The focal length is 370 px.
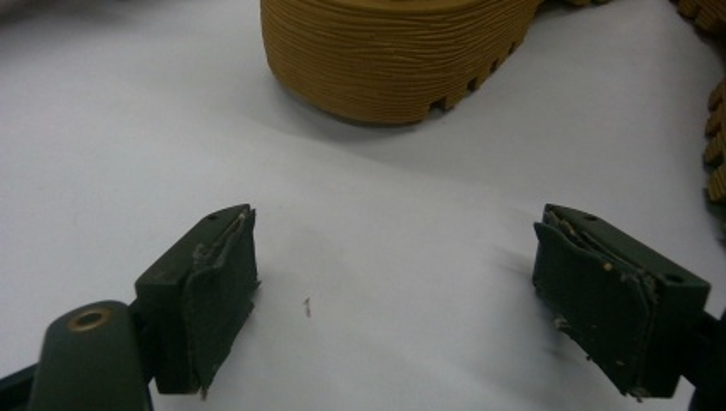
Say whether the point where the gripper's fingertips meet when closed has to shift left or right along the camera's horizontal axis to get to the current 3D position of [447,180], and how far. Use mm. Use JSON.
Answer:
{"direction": "right", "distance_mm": 20}

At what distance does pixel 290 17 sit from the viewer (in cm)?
11.6

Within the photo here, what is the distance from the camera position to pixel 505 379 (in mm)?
90

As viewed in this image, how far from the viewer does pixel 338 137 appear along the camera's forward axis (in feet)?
0.452

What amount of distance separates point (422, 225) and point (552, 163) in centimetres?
5.4

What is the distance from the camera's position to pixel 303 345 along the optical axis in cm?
9.5

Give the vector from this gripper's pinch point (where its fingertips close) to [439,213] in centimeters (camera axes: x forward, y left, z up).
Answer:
(0.6, -1.6, 0.4)

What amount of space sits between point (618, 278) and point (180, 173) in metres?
0.127

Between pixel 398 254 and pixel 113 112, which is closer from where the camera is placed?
pixel 398 254

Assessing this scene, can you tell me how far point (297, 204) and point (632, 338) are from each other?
0.091m

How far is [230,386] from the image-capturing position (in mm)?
89

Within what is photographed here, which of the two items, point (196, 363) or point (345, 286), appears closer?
point (196, 363)

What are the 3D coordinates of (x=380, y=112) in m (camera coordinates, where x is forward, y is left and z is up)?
(0.128, -0.006, 0.032)

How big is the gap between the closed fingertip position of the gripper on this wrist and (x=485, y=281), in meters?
0.031

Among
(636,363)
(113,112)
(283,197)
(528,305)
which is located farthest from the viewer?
(113,112)

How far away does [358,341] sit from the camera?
95 millimetres

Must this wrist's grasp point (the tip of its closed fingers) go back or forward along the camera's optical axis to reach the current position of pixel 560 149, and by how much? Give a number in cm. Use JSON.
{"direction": "forward", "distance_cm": 2.2}

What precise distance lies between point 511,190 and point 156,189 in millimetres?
118

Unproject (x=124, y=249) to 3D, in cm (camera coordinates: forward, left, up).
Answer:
(11.1, 7.1, -1.3)

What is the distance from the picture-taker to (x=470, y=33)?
0.391 feet

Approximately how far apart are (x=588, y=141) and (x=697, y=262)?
52 millimetres

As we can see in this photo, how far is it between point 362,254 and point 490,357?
0.043 m

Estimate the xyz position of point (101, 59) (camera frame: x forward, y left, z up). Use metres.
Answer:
(0.168, 0.119, 0.067)

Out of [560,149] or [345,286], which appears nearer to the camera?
[345,286]

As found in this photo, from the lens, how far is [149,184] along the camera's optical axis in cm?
12.5

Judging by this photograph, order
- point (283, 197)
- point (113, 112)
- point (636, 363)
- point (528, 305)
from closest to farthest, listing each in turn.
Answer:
point (636, 363) → point (528, 305) → point (283, 197) → point (113, 112)

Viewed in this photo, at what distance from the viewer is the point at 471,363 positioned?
0.301 feet
